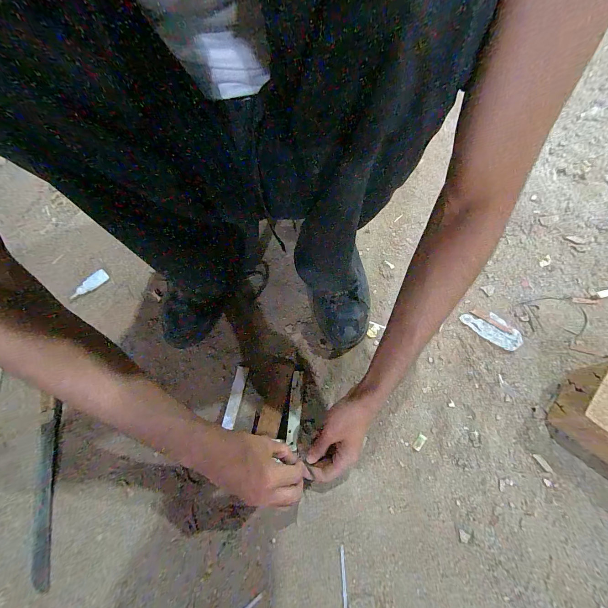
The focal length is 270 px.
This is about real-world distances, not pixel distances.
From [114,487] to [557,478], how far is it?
660 millimetres

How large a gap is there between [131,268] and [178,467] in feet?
1.325

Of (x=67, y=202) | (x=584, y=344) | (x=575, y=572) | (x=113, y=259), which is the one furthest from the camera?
(x=67, y=202)

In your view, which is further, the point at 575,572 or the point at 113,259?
the point at 113,259

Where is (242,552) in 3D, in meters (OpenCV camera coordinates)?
(-0.087, 0.352, 0.384)

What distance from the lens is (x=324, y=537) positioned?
38.6cm

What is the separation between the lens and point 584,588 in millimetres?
347

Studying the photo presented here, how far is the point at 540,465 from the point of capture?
1.327 ft

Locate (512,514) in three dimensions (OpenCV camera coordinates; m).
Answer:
(0.292, 0.294, 0.381)

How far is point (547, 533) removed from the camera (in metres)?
0.372

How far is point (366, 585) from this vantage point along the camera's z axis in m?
0.362

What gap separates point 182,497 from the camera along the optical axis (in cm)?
41.2

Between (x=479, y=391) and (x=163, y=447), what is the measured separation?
53.0 cm

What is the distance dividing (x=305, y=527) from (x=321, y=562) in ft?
0.144

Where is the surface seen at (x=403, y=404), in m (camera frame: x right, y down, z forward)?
(0.165, 0.167, 0.452)

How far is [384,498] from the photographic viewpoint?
1.316 ft

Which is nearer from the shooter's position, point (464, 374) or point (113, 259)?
point (464, 374)

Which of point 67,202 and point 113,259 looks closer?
point 113,259

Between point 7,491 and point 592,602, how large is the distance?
2.779 feet

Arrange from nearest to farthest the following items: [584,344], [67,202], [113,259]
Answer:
[584,344]
[113,259]
[67,202]

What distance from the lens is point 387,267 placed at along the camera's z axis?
55.3cm

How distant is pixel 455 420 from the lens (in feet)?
1.440

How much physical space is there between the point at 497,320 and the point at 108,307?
2.462ft
